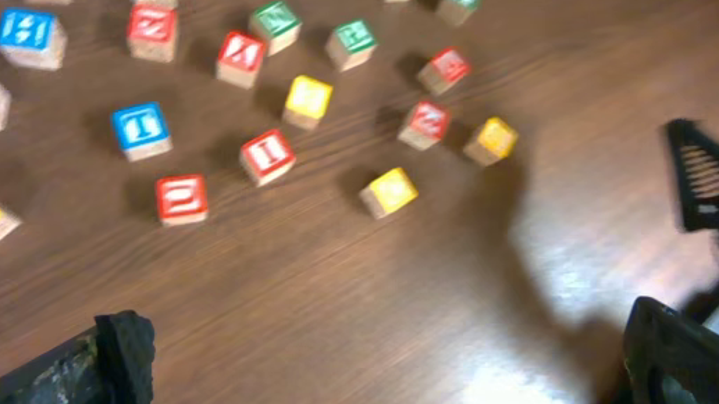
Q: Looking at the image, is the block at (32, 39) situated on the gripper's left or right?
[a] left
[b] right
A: [a] left
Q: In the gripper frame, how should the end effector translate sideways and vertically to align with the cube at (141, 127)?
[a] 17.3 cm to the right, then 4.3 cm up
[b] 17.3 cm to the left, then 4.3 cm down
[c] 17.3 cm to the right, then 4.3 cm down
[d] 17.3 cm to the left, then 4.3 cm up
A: [b] 17.3 cm to the left, then 4.3 cm down
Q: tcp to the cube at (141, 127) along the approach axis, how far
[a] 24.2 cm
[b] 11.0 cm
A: [a] 24.2 cm
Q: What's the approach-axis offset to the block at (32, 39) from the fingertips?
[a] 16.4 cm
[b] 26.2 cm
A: [b] 26.2 cm
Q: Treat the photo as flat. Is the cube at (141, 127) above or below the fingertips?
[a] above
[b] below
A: [a] above
